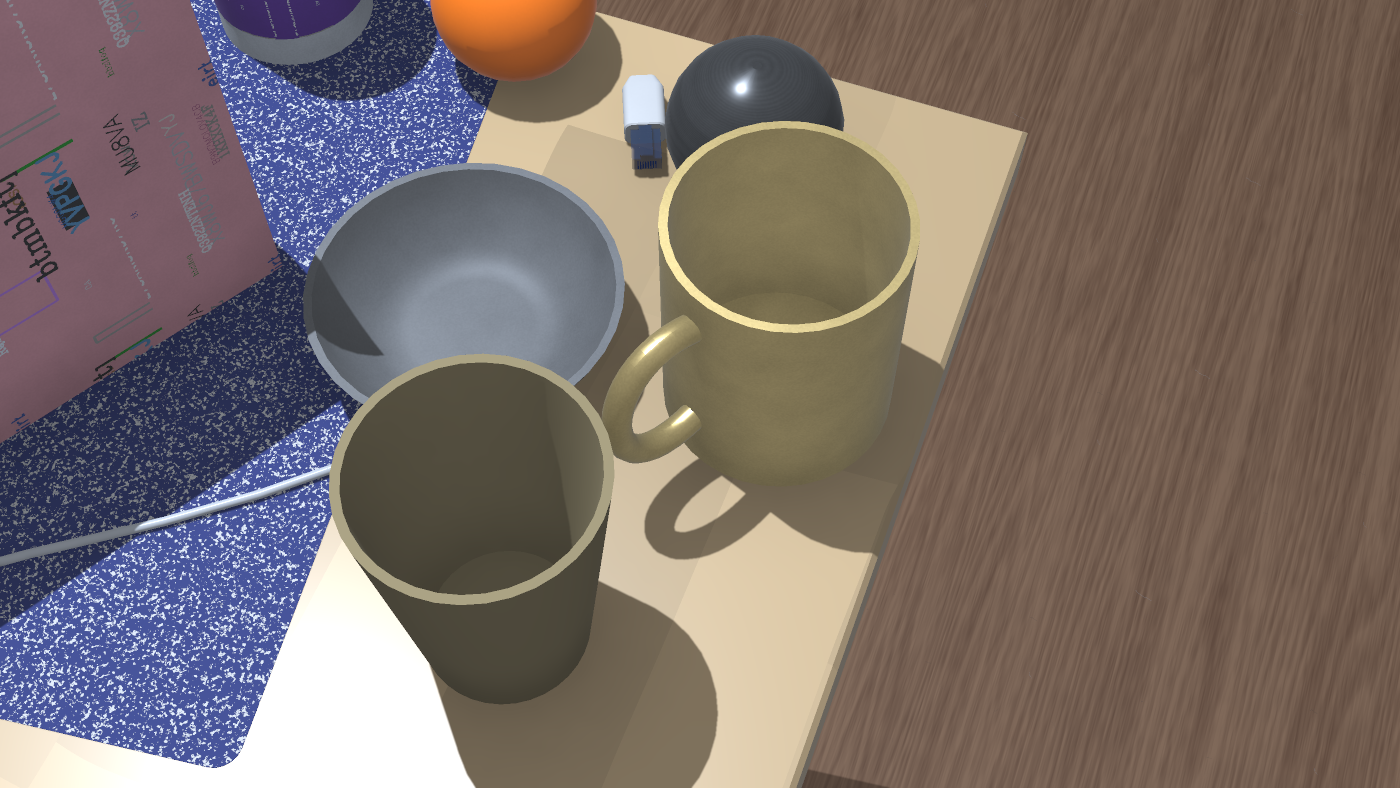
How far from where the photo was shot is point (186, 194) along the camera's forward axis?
603 millimetres

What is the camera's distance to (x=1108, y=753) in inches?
61.17

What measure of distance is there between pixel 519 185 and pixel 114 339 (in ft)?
0.508

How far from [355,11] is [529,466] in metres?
0.252

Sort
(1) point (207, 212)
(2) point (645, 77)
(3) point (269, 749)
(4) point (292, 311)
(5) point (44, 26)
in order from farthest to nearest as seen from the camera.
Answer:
(2) point (645, 77), (4) point (292, 311), (1) point (207, 212), (3) point (269, 749), (5) point (44, 26)

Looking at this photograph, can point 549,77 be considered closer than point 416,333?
No

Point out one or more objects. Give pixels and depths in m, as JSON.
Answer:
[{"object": "cup", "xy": [480, 517], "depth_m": 0.583}, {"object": "plug", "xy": [644, 120], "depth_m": 0.687}]

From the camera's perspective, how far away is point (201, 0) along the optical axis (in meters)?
0.736

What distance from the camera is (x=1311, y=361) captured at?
1764mm

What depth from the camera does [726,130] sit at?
0.628 m

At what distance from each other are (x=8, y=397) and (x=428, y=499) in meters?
0.165

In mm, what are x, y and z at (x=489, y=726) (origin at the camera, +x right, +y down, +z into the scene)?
(-68, 108, 573)

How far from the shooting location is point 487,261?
26.04 inches

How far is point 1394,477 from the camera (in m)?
1.696

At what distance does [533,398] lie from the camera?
0.528m

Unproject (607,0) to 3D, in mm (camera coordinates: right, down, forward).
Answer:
(-106, -449, 2014)

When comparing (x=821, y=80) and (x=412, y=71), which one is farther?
(x=412, y=71)

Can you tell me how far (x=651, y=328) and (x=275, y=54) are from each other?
0.200m
